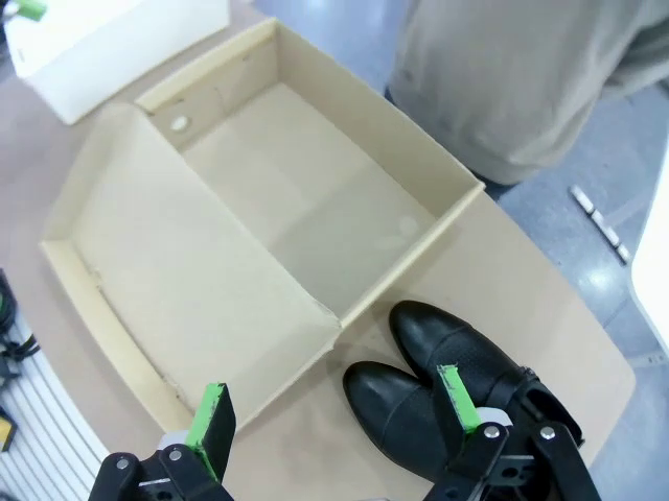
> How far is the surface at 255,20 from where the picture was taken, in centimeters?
around 56.5 centimeters
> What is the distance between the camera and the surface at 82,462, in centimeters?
around 46.8 centimeters
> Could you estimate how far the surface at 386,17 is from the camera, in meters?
around 1.943 meters
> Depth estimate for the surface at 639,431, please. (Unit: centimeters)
around 125.1 centimeters
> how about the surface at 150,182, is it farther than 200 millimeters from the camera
yes
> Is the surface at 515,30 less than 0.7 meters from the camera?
yes
